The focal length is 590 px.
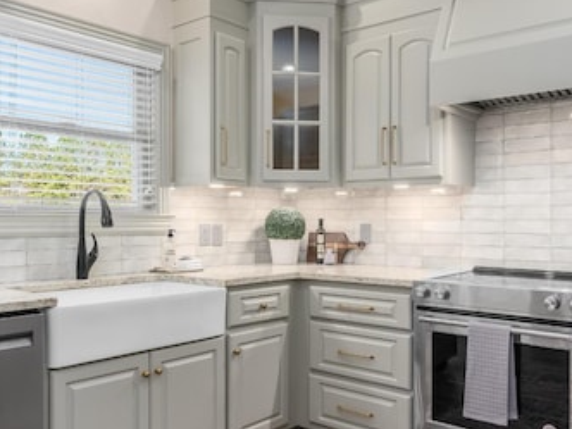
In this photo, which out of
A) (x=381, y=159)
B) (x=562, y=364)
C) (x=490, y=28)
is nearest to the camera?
(x=562, y=364)

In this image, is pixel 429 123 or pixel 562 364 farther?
pixel 429 123

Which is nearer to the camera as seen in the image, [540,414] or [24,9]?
[540,414]

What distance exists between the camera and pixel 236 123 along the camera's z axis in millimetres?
3507

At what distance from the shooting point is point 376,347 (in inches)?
118

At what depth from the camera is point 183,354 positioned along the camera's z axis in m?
2.72

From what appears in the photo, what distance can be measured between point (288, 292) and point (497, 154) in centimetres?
140

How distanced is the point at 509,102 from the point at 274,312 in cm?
169

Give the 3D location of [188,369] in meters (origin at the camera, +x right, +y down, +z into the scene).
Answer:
(-0.44, 0.72, 2.75)

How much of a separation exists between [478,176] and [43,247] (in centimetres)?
232

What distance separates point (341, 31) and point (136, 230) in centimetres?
170

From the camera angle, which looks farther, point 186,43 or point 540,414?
point 186,43

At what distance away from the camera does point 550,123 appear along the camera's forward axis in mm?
3010

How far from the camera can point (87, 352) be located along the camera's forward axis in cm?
237

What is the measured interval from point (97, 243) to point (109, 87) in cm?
86

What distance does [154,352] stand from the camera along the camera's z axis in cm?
260

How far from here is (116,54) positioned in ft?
10.6

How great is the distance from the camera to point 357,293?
3.07 metres

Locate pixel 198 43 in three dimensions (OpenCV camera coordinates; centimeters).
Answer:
(-49, -98, 341)

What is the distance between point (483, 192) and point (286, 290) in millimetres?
1246

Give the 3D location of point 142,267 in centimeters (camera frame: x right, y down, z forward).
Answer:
(-79, 30, 331)

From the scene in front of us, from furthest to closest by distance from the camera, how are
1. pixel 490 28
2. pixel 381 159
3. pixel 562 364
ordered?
pixel 381 159, pixel 490 28, pixel 562 364

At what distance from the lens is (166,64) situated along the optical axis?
3487 millimetres
